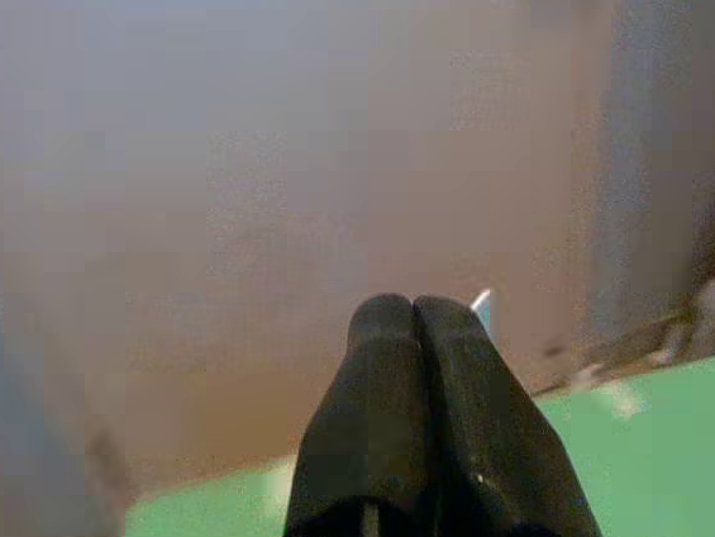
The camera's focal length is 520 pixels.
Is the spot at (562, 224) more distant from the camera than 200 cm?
Nope.
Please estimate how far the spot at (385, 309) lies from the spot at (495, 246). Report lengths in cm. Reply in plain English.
Somewhere around 78.0 cm.
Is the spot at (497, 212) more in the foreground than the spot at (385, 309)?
Nope.
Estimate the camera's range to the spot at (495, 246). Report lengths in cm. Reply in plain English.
That's 83.9 cm.
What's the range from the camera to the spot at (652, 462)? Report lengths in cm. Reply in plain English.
33.1 cm.
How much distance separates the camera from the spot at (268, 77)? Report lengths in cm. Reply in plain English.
It's 60.8 cm away.
